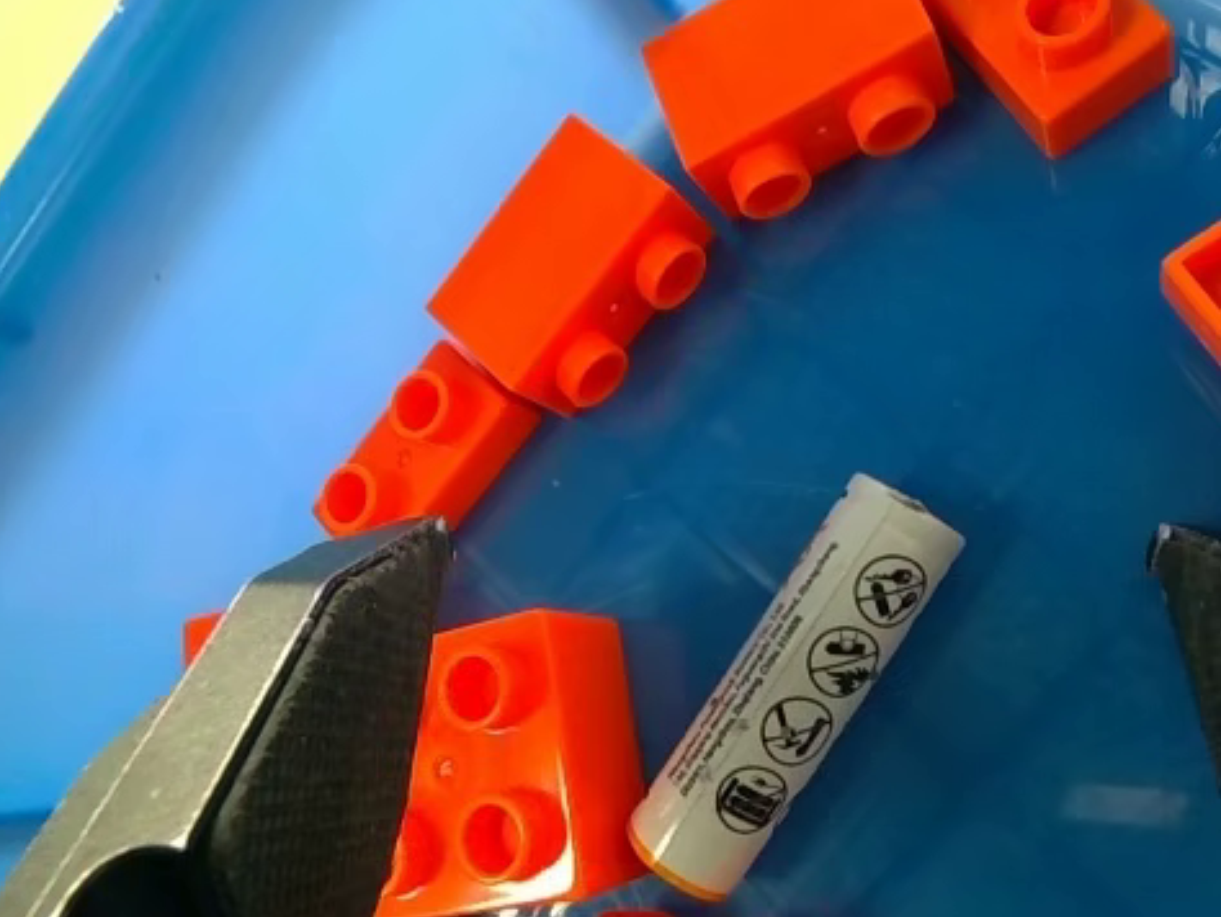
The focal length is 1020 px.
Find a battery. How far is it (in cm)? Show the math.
Location: (823, 645)
Edge pixels: (667, 881), (913, 503)
Apparent span = sqrt((913 - 667)^2 + (881 - 503)^2) = 451 px
Physical span: about 4.8 cm
Depth = focal length * physical span / apparent span = 1020 * 4.8 / 451 = 10.9 cm
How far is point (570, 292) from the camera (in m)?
0.118
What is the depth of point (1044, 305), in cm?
11.1
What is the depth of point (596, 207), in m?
0.118
